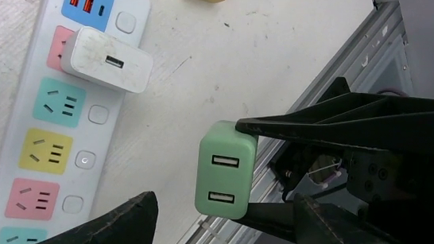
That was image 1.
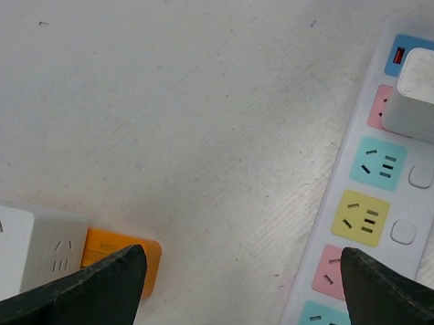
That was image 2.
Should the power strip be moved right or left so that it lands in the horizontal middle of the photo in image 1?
right
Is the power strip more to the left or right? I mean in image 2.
right
